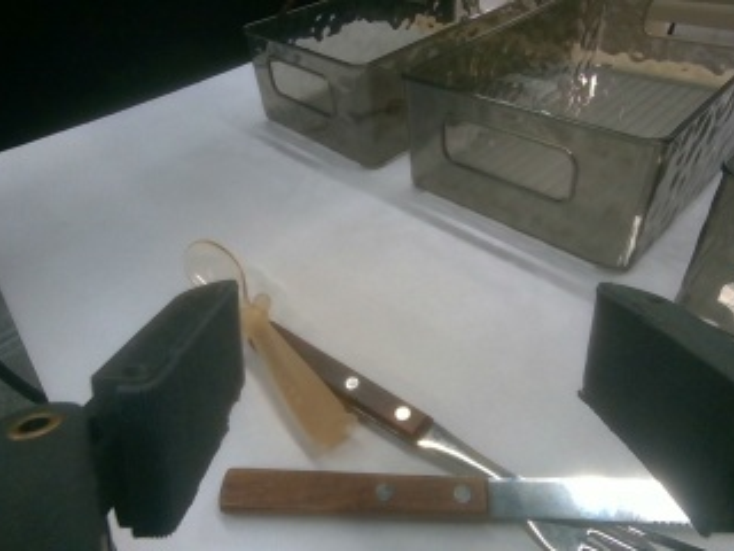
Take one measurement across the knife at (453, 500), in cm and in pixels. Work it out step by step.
True size ≈ 1.4 cm
Edge pixels: (453, 520), (454, 479)
Size in pixels = √((454 − 453)² + (520 − 479)²) = 41 px
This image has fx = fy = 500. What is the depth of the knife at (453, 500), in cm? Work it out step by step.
Depth = focal length × true size ÷ size in pixels = 500 × 1.4 ÷ 41 = 17.1 cm
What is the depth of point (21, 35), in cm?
103.8
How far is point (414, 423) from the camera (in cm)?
19.8
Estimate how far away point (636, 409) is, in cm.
8.5
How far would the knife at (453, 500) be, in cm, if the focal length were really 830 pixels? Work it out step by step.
Depth = focal length × true size ÷ size in pixels = 830 × 1.4 ÷ 41 = 28.3 cm
